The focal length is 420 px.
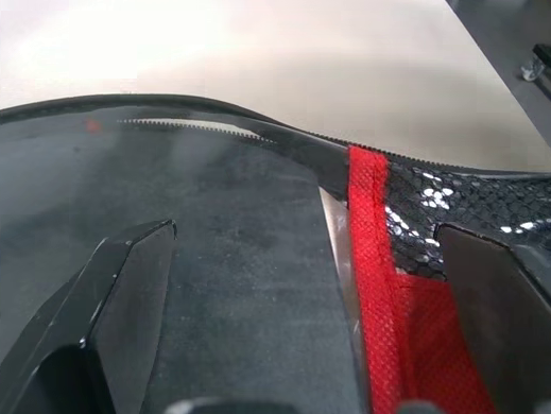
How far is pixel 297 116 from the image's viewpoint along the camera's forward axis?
0.166m

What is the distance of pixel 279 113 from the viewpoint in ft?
0.542

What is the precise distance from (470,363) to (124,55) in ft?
0.608

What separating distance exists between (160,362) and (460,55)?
220 millimetres

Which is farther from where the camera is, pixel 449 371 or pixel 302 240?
pixel 302 240

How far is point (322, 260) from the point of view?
120 mm

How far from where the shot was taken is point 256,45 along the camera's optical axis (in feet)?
0.698

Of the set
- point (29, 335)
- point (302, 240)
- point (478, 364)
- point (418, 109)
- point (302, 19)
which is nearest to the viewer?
point (29, 335)

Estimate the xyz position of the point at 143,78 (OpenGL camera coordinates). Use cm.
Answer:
(-5.7, 5.6, -17.9)

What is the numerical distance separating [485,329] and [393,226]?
44 mm

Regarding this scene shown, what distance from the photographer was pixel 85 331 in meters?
0.060

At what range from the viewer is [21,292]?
108 millimetres

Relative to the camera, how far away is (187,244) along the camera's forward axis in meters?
0.123

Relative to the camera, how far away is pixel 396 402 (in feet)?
0.296

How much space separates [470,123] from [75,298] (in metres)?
0.173

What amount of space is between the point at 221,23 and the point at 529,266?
0.672 feet

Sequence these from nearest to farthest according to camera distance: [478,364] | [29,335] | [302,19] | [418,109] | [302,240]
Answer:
[29,335] → [478,364] → [302,240] → [418,109] → [302,19]

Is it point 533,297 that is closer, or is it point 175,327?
point 533,297

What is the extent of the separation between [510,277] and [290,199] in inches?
2.89

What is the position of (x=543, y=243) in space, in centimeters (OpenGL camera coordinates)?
(7.6, -1.0, -11.8)

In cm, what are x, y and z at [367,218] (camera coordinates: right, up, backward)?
(2.7, -0.3, -12.2)

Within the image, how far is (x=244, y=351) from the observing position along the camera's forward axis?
0.329 feet

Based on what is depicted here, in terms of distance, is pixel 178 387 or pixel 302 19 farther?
pixel 302 19
